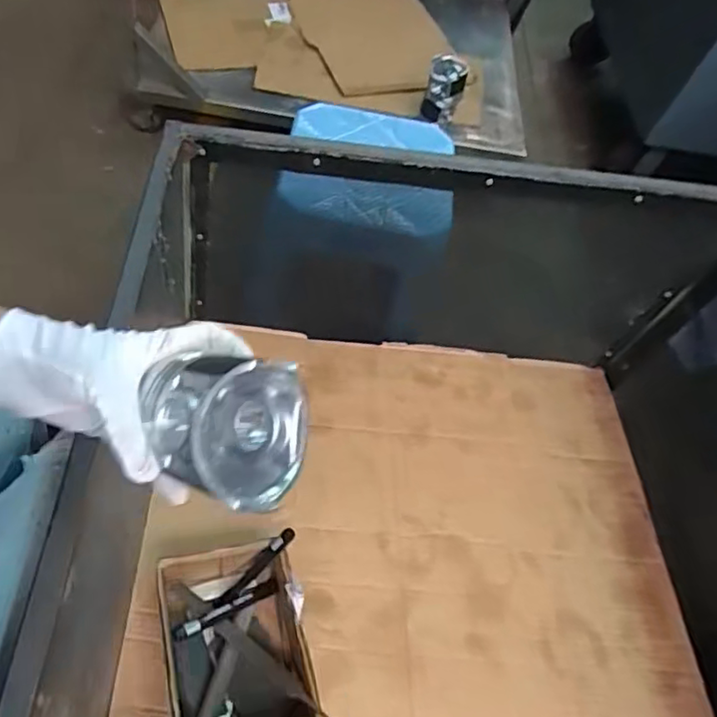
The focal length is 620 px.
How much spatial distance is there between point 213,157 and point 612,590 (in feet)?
2.452

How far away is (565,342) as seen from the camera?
114.9 centimetres

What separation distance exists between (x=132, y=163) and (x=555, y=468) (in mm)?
1258

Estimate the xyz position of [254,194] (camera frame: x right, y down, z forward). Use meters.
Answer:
(-0.164, -0.255, 0.932)

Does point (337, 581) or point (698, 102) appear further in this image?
point (698, 102)

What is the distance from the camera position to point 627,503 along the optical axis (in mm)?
978

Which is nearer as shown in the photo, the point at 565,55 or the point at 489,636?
the point at 489,636

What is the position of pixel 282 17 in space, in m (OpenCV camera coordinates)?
(-0.221, -0.973, 1.695)

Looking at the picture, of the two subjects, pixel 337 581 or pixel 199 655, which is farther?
pixel 337 581

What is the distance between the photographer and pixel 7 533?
0.516m

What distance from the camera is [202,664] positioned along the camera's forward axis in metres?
0.693

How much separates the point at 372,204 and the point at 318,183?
96 mm

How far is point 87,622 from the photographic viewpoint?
50.1 centimetres

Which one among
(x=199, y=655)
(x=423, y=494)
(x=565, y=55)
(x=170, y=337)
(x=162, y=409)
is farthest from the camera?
(x=565, y=55)

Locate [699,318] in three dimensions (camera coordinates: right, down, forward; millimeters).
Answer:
(602, -80, 1268)

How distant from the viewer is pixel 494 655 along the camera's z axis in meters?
0.821

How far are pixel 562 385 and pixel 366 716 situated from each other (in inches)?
22.21

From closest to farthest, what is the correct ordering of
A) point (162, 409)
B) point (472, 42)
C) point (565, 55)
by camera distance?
point (162, 409), point (472, 42), point (565, 55)

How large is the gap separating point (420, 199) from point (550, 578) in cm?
56.3

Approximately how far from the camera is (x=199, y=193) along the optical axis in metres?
0.749

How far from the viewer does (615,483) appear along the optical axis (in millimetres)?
990

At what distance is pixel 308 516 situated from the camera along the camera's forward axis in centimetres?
84.2

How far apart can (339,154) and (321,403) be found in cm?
37.1
